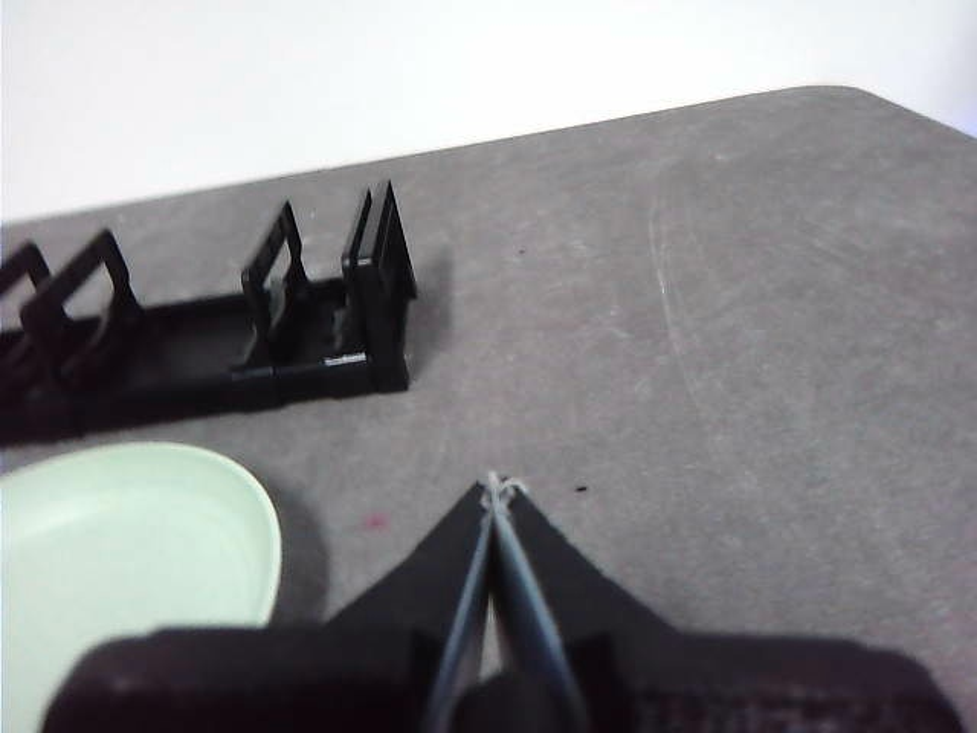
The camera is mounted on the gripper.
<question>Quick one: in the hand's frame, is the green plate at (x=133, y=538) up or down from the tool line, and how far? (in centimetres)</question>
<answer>down: 11.1</answer>
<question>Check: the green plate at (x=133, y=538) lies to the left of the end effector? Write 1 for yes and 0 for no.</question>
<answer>1</answer>
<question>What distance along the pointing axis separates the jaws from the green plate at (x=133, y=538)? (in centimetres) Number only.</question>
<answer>14.3</answer>
